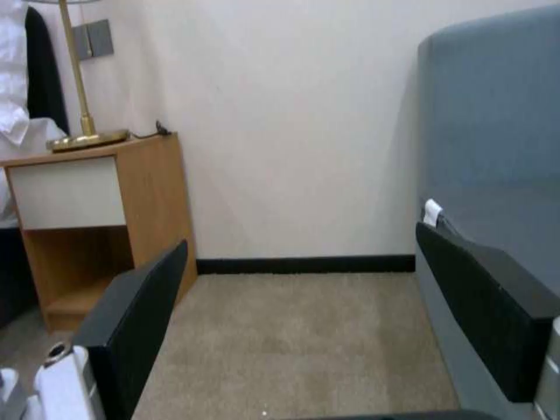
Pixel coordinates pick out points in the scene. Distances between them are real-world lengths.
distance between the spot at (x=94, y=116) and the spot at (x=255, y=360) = 37.4 inches
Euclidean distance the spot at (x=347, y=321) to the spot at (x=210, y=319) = 16.6 inches
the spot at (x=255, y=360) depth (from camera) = 29.4 inches
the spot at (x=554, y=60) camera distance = 25.5 inches
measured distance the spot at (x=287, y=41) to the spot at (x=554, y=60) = 26.7 inches
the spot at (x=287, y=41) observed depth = 36.4 inches
